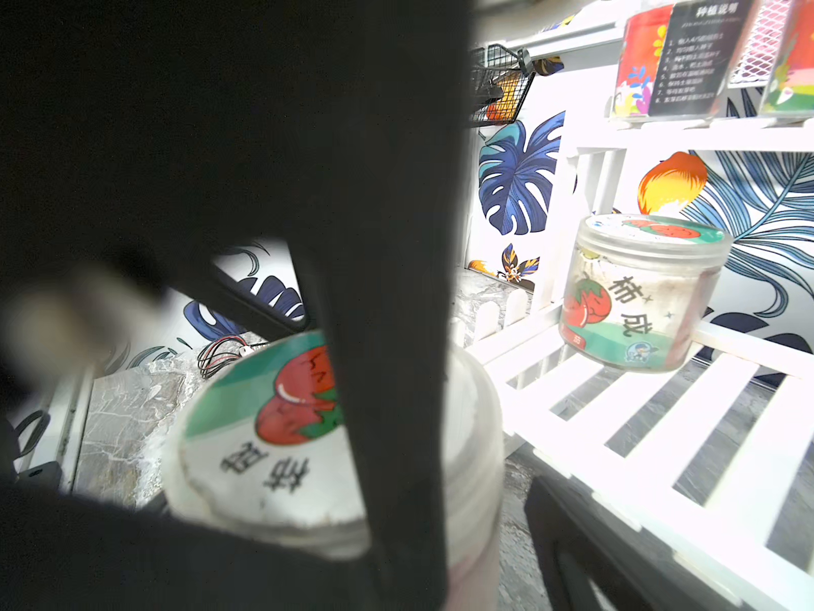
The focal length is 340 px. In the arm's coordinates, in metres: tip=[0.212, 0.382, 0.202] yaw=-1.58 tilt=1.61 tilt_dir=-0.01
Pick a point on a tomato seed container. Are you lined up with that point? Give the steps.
Tomato seed container: pixel (647, 264)
Going straight down, the gripper lands at: (371, 602)
Error right in the picture: about 0.177 m
Error up in the picture: about 0.142 m
Picture right, in the arm's axes = (cos(yaw), sin(yaw)) = (cos(-1.58), sin(-1.58)) = (-0.009, -1.000)
Picture up, in the arm's axes = (-sin(yaw), cos(yaw)) = (1.000, -0.009)
Move = error right * picture right + error up * picture up = 0.177 * (-0.009, -1.000) + 0.142 * (1.000, -0.009) = (0.140, -0.178) m
Goal = tip + move = (0.212, 0.382) + (0.140, -0.178) = (0.352, 0.204) m
Length of the move = sqrt(0.140^2 + (-0.178)^2) = 0.226 m
Lined up (within 0.02 m)? 0.226 >= 0.02, so no
